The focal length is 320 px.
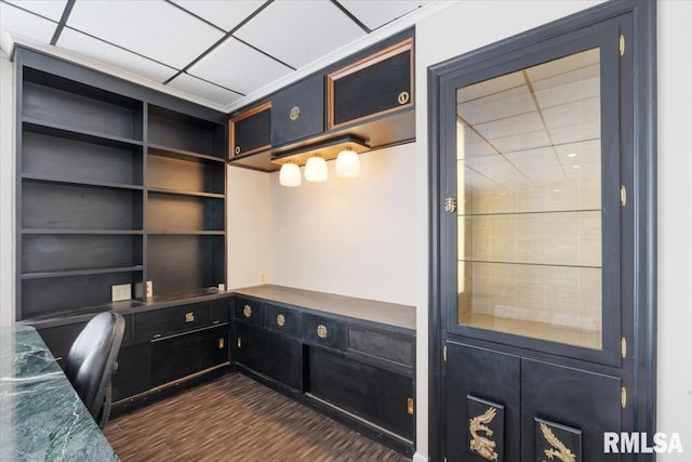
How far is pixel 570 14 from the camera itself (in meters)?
1.42

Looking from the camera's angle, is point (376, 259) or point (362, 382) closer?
point (362, 382)

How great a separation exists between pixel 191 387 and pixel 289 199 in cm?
203

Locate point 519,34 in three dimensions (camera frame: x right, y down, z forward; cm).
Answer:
(84, -95, 156)

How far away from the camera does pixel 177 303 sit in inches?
111

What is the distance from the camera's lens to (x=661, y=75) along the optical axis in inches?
49.1

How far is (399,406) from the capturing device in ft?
6.93

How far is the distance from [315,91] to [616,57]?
1841 mm

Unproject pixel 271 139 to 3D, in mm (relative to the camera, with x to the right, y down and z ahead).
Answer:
(-650, -806, 2824)

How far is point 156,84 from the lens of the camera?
2.81 metres

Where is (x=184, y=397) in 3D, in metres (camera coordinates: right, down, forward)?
(-1.41, 1.45, 2.81)

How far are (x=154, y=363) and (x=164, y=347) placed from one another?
13 centimetres

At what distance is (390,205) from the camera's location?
105 inches

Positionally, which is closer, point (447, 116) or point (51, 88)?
point (447, 116)

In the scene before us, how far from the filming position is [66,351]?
2.29 metres

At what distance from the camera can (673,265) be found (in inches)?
48.4

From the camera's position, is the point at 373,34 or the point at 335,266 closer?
the point at 373,34

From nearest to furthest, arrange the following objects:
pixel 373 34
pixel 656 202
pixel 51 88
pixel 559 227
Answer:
pixel 656 202, pixel 559 227, pixel 373 34, pixel 51 88

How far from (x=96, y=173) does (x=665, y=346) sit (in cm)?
385

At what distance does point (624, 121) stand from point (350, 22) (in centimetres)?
156

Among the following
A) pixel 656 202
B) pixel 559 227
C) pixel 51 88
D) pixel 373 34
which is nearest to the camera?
pixel 656 202

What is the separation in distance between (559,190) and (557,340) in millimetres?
698

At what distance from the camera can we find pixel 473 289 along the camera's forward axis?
178cm
